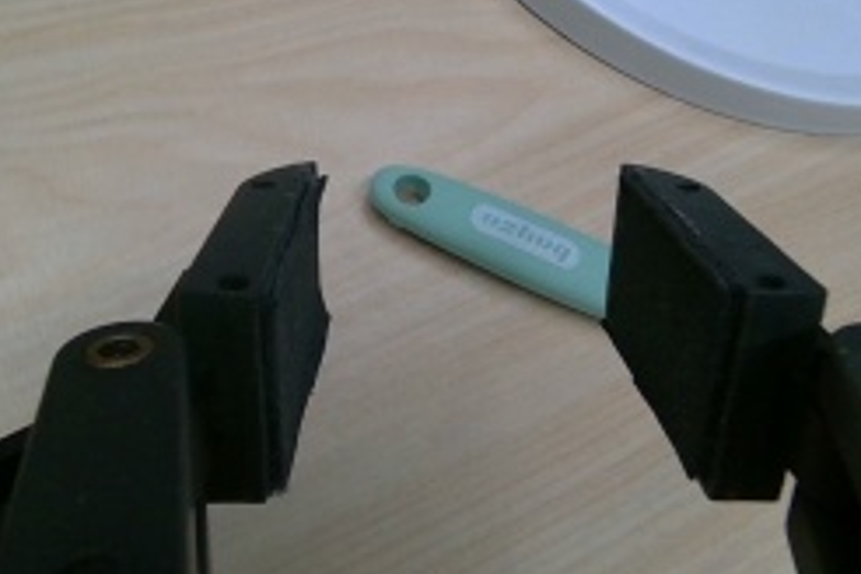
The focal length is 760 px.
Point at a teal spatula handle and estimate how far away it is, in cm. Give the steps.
Position in the image: (509, 239)
Edge pixels: (480, 265), (507, 200)
Size in the image = √((507 − 480)² + (265 − 200)²) = 70 px
True size ≈ 1.5 cm
Depth = focal length × true size ÷ size in the image = 760 × 1.5 ÷ 70 = 16.3 cm
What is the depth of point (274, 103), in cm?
17.3
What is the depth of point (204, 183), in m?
0.16
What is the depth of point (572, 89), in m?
0.19
